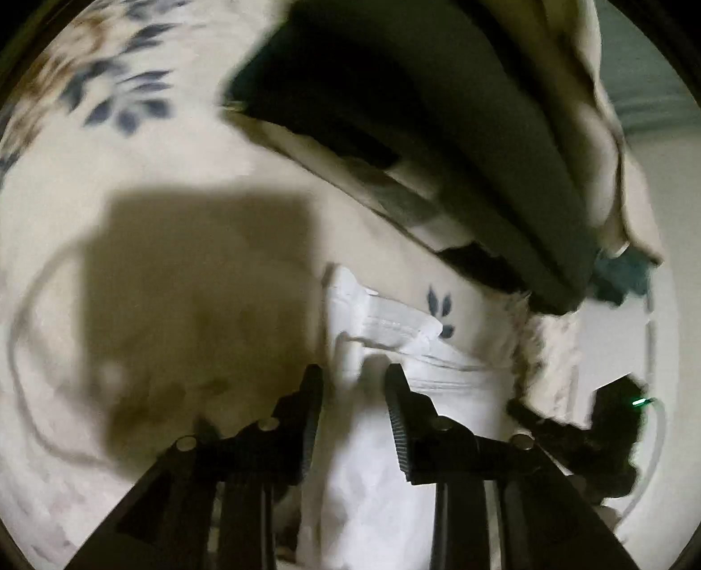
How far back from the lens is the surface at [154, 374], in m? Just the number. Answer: 0.077
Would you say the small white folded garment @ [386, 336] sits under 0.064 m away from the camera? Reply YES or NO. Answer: NO
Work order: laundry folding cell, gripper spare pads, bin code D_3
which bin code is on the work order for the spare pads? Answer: The bin code is D_3.
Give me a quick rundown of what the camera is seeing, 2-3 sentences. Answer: Two dark gripper jaws reach in from the bottom, over a white piece of fabric lying on a pale patterned sheet. A pile of dark and beige cloth sits at the top, and a second black device with a small light is at the right. A large shadow falls on the sheet at left.
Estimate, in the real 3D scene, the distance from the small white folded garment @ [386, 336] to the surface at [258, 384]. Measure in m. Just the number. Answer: 0.070
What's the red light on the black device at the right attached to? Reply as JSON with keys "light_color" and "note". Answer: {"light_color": "green", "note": "The light is green, not red; it's on the black device at the right, where a thin cable meets it."}
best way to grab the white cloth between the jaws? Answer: Pinch a fold gently, lift slowly.
